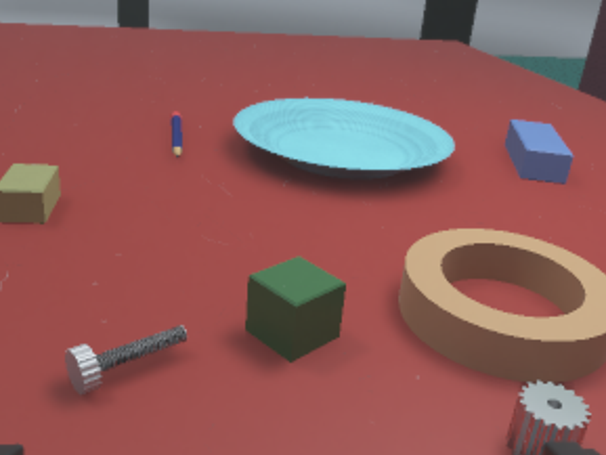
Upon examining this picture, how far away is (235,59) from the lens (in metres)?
0.85

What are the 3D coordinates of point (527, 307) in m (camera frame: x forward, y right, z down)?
(0.364, 0.126, 0.045)

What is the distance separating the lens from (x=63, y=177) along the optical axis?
471 millimetres

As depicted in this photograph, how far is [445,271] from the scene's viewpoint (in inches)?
14.63

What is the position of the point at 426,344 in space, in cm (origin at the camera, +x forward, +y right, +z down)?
(32.5, 6.2, 5.8)

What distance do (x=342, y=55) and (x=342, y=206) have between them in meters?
0.53

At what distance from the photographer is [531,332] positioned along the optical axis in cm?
29.8

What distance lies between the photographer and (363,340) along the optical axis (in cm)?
32.4

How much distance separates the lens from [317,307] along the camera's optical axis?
0.30 meters

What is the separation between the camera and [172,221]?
424 millimetres

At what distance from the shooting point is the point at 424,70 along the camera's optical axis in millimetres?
904

